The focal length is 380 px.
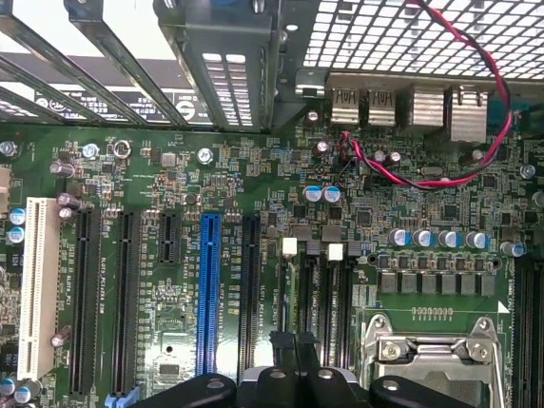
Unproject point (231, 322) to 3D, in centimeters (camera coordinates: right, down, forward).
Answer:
(-2.1, 6.1, 19.1)

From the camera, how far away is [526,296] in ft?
0.631

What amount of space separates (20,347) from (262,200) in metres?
0.134

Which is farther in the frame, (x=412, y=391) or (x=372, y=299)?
(x=372, y=299)

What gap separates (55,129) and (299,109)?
12.5 centimetres

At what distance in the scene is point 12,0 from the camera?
0.086m

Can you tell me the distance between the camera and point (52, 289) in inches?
7.27

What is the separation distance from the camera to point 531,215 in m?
0.196

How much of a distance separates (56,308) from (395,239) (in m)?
0.173

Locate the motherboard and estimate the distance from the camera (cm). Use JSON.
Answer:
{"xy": [162, 182], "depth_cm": 19.2}

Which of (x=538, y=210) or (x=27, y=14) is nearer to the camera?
(x=27, y=14)

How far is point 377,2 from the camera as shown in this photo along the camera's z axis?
10.8 centimetres

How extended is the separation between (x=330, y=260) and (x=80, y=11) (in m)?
0.134

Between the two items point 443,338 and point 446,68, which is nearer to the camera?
point 446,68

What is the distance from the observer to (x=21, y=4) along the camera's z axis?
3.38 inches

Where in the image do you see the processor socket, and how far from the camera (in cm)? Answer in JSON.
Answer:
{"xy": [434, 354], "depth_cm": 18.6}

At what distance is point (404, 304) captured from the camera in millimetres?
193

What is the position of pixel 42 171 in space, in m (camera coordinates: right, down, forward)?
(-0.117, -0.017, 0.191)

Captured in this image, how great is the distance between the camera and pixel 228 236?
192 mm
